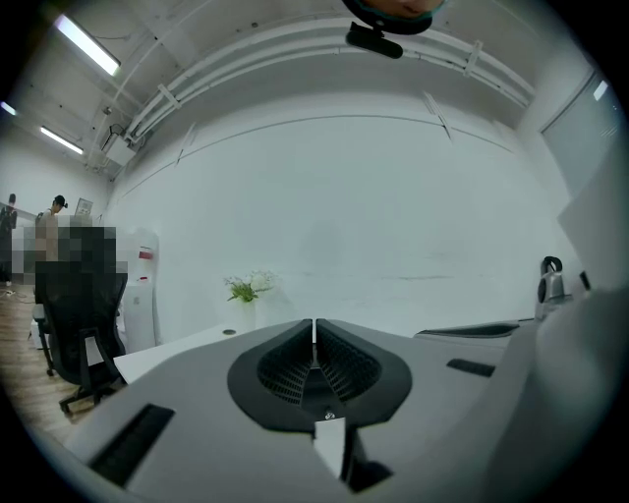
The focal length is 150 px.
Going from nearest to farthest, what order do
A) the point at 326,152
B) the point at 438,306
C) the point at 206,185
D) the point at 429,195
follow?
the point at 438,306 → the point at 429,195 → the point at 326,152 → the point at 206,185

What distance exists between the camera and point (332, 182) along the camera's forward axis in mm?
733

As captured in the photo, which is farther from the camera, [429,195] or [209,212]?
[209,212]

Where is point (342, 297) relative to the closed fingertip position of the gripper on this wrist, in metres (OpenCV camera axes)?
(0.115, 0.154, 0.519)

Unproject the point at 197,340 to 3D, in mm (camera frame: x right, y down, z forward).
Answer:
(-467, 361, 446)

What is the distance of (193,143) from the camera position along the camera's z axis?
3.419 feet

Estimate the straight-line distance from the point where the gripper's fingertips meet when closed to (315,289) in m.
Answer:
0.555

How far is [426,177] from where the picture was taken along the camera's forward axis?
0.667 meters

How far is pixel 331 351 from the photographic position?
3.20 inches

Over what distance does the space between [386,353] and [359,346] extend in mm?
13

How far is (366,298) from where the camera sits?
0.613 m

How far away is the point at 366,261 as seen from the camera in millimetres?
640

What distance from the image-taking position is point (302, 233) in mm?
705

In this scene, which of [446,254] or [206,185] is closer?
[446,254]

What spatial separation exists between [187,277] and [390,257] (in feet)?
3.861

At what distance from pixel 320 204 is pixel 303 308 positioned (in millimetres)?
505

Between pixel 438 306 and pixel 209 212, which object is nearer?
pixel 438 306

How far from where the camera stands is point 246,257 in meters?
0.728

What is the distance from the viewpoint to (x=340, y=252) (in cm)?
66.3

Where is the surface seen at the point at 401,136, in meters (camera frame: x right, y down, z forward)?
(0.562, -0.738, 0.737)

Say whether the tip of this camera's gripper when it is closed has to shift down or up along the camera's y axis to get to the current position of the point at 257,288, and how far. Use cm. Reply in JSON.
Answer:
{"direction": "down", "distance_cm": 9.6}

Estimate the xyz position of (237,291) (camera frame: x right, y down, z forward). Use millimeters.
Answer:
(-308, 166, 545)

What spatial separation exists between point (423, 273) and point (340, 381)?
71.1 cm

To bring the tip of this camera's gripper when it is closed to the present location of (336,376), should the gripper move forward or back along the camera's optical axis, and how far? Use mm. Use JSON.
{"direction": "back", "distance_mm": 37}

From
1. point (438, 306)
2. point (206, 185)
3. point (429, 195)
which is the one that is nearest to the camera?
point (438, 306)

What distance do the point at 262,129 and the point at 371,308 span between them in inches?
53.68

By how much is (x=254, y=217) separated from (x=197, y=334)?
0.633 m
